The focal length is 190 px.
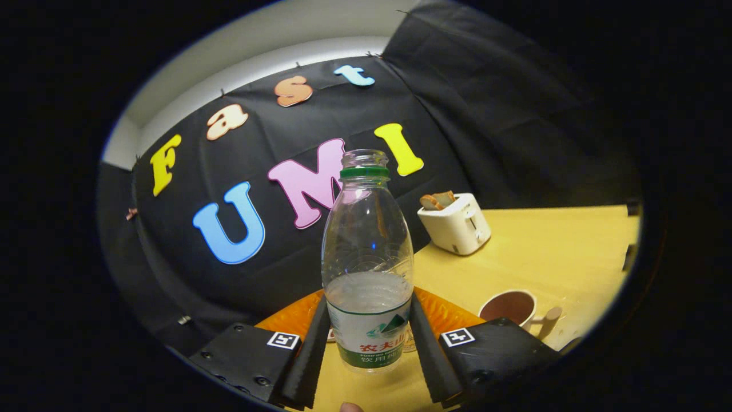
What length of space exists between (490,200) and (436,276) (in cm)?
72.1

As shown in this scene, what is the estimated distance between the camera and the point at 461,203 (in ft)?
1.472

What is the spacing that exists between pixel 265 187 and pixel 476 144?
1.031m

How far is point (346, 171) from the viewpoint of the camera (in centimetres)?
10.8

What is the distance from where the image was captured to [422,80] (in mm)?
827

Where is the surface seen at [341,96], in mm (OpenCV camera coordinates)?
(-161, -694, 784)

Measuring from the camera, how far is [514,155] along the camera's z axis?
67.1 cm

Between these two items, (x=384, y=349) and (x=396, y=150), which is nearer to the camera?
(x=384, y=349)

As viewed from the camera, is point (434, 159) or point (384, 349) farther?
point (434, 159)

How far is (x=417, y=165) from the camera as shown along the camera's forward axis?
83.6cm

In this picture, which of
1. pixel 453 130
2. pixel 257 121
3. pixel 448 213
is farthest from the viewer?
pixel 453 130

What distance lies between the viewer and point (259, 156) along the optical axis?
2.100ft

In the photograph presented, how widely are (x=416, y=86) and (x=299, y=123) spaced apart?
30.32 inches

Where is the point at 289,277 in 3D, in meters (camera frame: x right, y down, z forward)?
(-0.310, 0.272, 0.613)

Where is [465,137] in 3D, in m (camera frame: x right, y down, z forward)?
(0.513, -0.478, 0.857)

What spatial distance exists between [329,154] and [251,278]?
653mm

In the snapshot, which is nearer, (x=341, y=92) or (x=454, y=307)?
(x=454, y=307)

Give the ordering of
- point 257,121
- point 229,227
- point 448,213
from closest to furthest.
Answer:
point 448,213 < point 229,227 < point 257,121

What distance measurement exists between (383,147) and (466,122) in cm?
49.8

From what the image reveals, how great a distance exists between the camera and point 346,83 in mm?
809

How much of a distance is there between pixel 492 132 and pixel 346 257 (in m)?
0.991

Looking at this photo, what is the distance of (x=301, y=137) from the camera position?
699mm

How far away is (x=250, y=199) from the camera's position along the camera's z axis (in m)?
0.607
